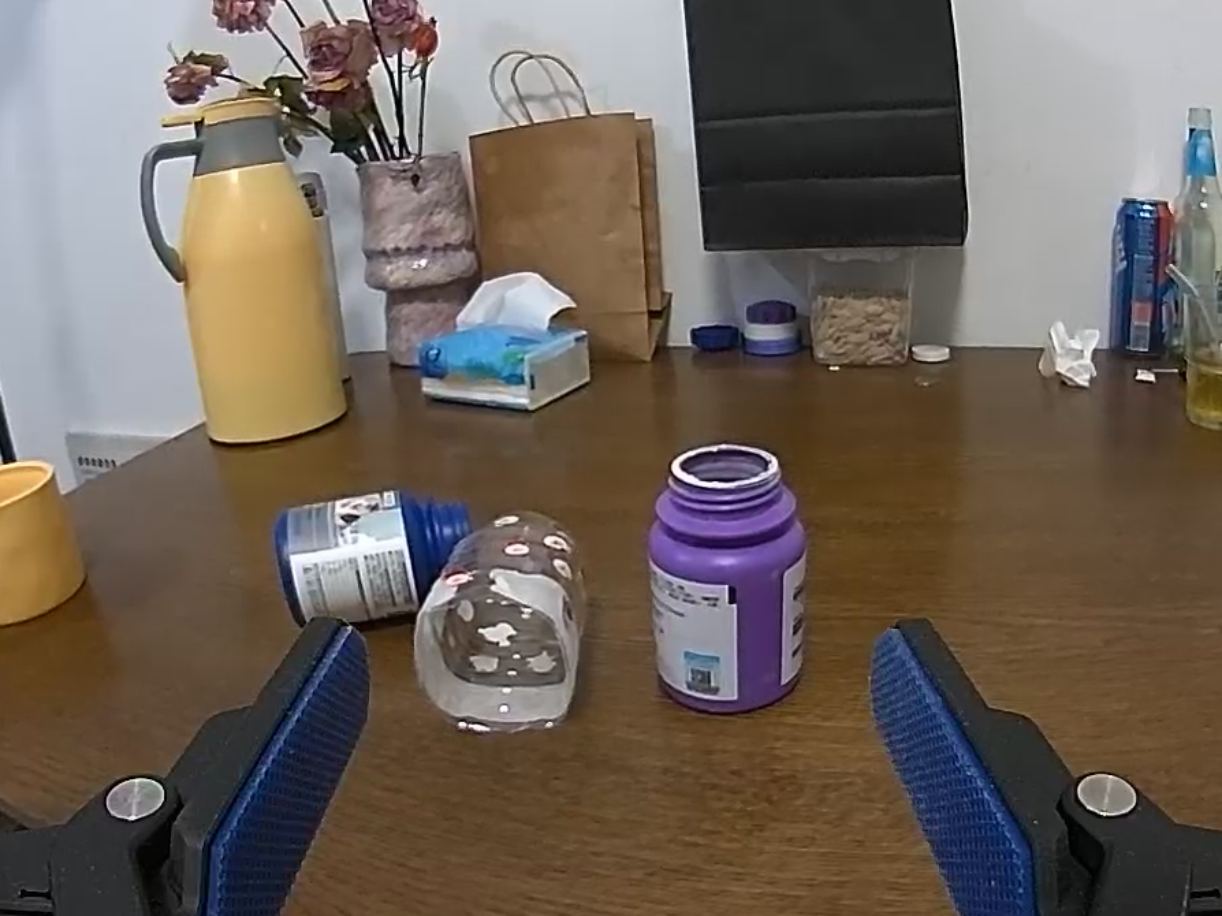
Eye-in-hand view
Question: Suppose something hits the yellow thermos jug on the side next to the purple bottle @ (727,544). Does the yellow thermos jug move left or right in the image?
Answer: left

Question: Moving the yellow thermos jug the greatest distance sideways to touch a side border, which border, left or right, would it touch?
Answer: right

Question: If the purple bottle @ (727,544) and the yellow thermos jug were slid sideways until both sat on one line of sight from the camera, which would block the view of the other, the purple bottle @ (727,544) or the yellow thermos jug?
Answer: the purple bottle

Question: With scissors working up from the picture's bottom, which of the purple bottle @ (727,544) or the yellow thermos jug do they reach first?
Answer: the purple bottle

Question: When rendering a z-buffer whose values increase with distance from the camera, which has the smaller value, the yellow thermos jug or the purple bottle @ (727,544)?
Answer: the purple bottle

